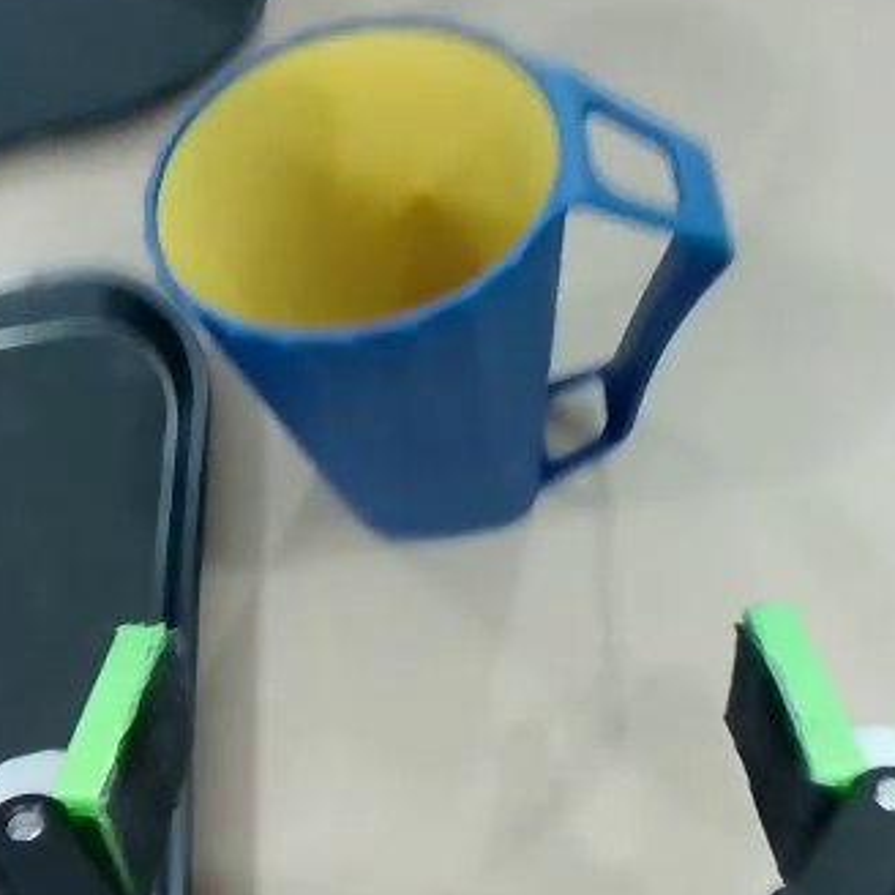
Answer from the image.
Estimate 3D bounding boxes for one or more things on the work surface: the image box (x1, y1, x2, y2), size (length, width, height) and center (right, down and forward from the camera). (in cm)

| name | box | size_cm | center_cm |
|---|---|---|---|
| blue mug | [147, 19, 734, 538] | [9.6, 7.9, 11.6] | [-0.1, -3.1, 22.1] |

